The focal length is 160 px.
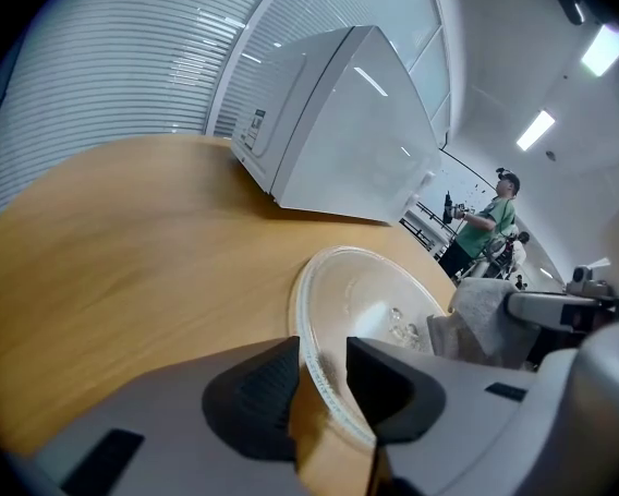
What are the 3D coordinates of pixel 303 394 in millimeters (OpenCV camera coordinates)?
(-5, 97, 86)

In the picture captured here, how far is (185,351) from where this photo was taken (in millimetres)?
78

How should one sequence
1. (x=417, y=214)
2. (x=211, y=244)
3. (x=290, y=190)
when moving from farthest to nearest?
(x=417, y=214), (x=290, y=190), (x=211, y=244)

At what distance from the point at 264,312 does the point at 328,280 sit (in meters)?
0.063

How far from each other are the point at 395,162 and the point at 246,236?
0.943 feet

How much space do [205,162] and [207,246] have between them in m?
0.249

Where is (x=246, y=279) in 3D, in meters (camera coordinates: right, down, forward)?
(-0.055, 0.027, 0.139)

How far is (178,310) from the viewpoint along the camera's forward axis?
94 mm

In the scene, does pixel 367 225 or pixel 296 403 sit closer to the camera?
pixel 296 403

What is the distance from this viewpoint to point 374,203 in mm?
339

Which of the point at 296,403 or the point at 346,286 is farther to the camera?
the point at 346,286

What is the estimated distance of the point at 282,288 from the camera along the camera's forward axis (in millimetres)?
148

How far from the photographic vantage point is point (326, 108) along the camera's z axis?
145 millimetres

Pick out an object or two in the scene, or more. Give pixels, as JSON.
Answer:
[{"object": "person", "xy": [482, 221]}]

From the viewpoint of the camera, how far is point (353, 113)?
0.163 m

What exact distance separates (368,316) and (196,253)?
0.167 meters

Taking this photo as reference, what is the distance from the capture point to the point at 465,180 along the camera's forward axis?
1683 mm

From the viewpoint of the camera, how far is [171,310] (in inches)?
3.60
